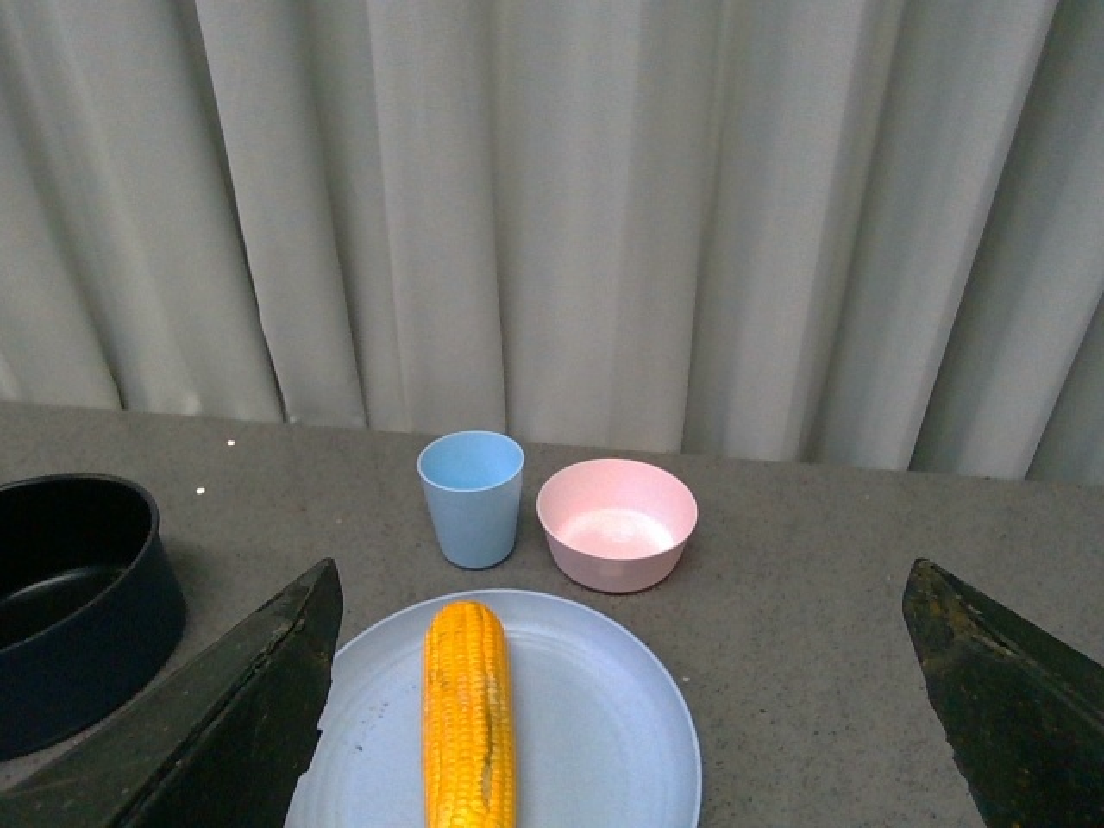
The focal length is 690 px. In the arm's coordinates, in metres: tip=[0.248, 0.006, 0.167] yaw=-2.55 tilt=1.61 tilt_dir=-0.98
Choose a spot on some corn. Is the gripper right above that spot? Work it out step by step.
Corn: at (466, 673)
Where the gripper would land: below the picture
Error right in the picture ≈ -0.060 m
Error up in the picture ≈ 0.186 m
Picture right, in the arm's axes = (cos(yaw), sin(yaw)) = (cos(-2.55), sin(-2.55)) = (-0.830, -0.558)
Picture up, in the arm's axes = (-sin(yaw), cos(yaw)) = (0.558, -0.830)
Move = error right × picture right + error up × picture up = -0.060 × (-0.830, -0.558) + 0.186 × (0.558, -0.830) = (0.154, -0.121) m
Target = tip + move = (0.248, 0.006) + (0.154, -0.121) = (0.402, -0.115) m
Length of the move = √(0.154² + (-0.121)²) = 0.196 m
Lined up (within 0.02 m)? 0.196 ≥ 0.02, so no
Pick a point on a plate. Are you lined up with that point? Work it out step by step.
Plate: at (608, 737)
Where the gripper would land: below the picture
Error right in the picture ≈ 0.018 m
Error up in the picture ≈ 0.182 m
Picture right, in the arm's axes = (cos(yaw), sin(yaw)) = (cos(-2.55), sin(-2.55)) = (-0.830, -0.558)
Picture up, in the arm's axes = (-sin(yaw), cos(yaw)) = (0.558, -0.830)
Move = error right × picture right + error up × picture up = 0.018 × (-0.830, -0.558) + 0.182 × (0.558, -0.830) = (0.087, -0.161) m
Target = tip + move = (0.248, 0.006) + (0.087, -0.161) = (0.335, -0.155) m
Length of the move = √(0.087² + (-0.161)²) = 0.183 m
Lined up (within 0.02 m)? 0.183 ≥ 0.02, so no
